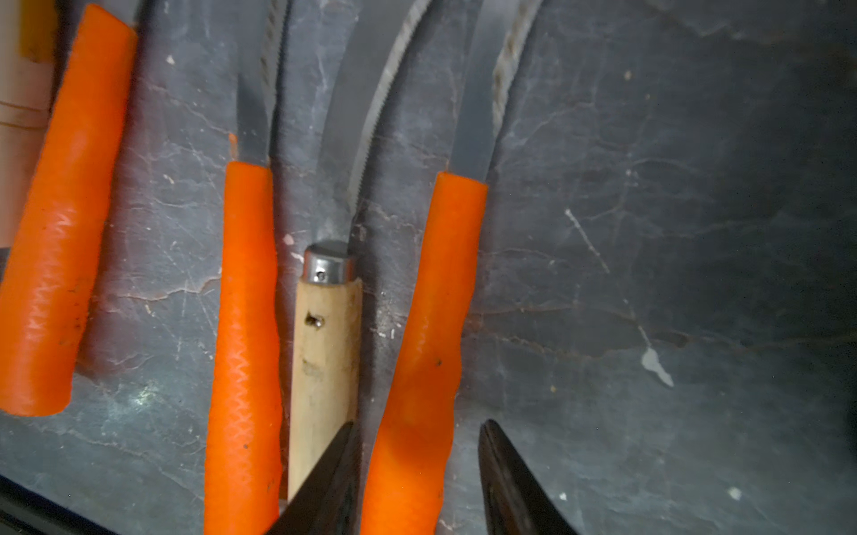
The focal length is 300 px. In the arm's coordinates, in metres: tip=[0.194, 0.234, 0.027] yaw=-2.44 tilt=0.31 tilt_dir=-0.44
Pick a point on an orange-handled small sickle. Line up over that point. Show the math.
Orange-handled small sickle: pixel (403, 498)
Where the gripper would land: (424, 427)
Offset right in the picture ~ -0.008 m
Offset up in the picture ~ -0.027 m
Picture right, in the arm's axes = (cos(yaw), sin(yaw)) = (cos(-2.44), sin(-2.44)) = (-0.764, -0.645)
Picture up, in the arm's axes = (-sin(yaw), cos(yaw)) = (0.645, -0.764)
Move = offset right * picture right + offset up * picture up = -0.008 * (-0.764, -0.645) + (-0.027) * (0.645, -0.764) = (-0.011, 0.026) m
Target = tip + move = (0.194, 0.234) + (-0.011, 0.026) = (0.183, 0.260) m
Length of the move = sqrt((-0.011)**2 + 0.026**2) = 0.028 m
Already lined up (within 0.02 m)? 0.028 >= 0.02, so no
